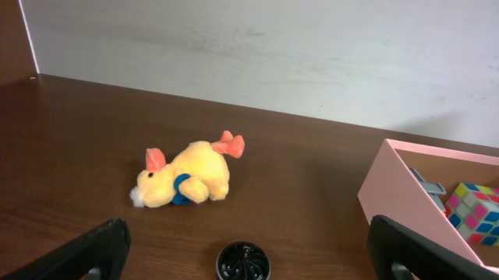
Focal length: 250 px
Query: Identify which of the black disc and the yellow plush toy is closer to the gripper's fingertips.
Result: black disc
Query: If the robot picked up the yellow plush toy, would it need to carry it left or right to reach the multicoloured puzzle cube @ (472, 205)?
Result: right
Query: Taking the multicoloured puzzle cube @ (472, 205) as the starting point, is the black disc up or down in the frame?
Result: down
